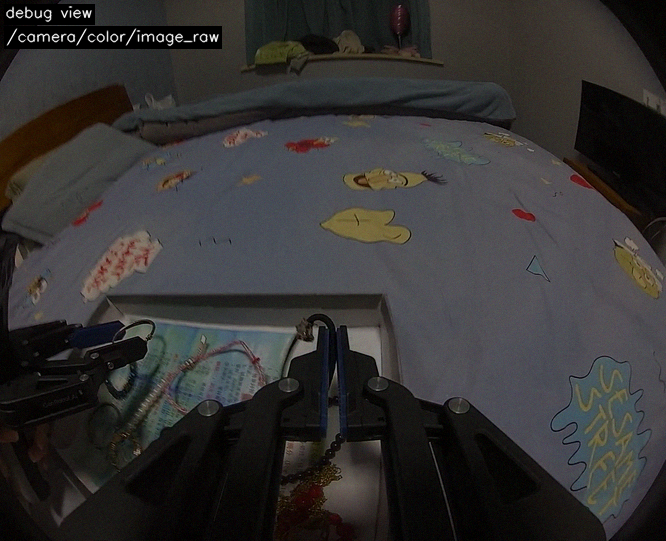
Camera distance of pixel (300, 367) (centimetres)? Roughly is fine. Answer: Around 9 cm.
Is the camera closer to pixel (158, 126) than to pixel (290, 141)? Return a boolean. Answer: False
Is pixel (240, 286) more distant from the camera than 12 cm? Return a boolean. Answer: True
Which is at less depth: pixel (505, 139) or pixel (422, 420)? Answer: Pixel (422, 420) is closer to the camera.
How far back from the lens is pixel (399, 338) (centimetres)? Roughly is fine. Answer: Roughly 17 cm from the viewpoint.
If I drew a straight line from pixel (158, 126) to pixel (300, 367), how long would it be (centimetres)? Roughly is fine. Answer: Straight line: 126 cm.
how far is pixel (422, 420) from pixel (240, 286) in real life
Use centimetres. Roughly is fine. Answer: 20 cm or so.
